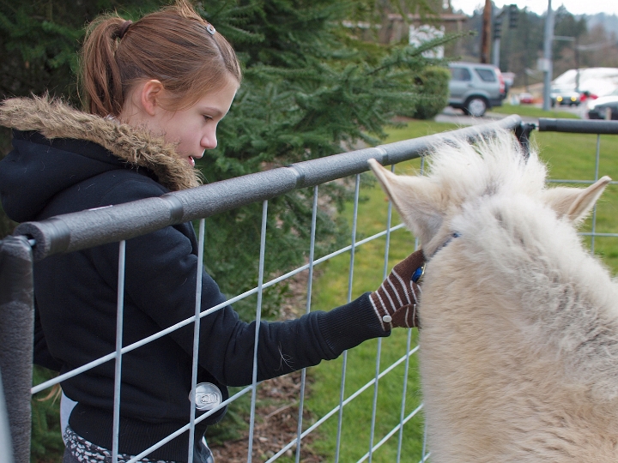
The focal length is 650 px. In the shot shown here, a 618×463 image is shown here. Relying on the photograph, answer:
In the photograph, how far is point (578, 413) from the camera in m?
1.36

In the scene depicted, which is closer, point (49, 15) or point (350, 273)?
point (350, 273)

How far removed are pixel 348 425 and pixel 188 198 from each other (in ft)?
9.89

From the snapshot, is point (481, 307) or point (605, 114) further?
point (605, 114)

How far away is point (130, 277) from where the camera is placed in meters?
1.50

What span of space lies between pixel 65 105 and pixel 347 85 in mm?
1653

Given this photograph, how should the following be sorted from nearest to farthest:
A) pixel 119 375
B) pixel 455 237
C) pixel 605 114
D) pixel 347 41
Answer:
pixel 119 375
pixel 455 237
pixel 347 41
pixel 605 114

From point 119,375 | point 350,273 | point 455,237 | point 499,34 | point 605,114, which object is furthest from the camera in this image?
point 499,34

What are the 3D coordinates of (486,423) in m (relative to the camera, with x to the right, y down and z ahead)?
(0.40, 0.43, 1.46)

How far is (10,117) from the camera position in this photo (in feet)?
5.47

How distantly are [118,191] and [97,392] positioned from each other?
1.66 feet

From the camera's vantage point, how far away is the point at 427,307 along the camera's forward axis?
157cm

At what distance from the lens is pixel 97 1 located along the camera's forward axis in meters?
3.07

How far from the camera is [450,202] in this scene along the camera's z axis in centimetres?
164

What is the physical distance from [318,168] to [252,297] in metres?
2.07

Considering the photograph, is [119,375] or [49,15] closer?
[119,375]

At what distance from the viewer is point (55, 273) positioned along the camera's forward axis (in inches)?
62.4

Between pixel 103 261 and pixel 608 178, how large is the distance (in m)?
1.31

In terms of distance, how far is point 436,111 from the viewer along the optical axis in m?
20.3

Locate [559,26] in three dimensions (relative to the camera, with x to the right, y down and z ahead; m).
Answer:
(24.85, -20.42, 64.38)

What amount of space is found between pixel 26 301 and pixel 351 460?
9.95ft

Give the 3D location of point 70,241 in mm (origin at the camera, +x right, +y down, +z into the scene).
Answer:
(-405, 17, 1103)

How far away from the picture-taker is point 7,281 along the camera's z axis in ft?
3.34
